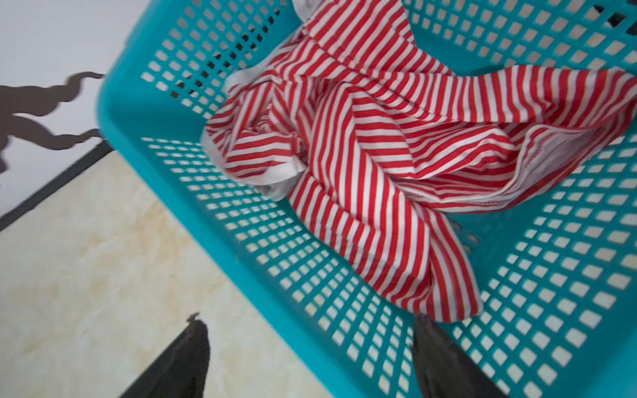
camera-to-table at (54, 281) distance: 35.0 centimetres.
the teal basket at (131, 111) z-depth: 22.2 centimetres.
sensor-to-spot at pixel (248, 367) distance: 27.3 centimetres.
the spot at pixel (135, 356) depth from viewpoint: 30.7 centimetres.
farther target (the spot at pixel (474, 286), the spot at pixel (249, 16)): The spot at pixel (249, 16).
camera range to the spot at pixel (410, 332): 21.1 centimetres.
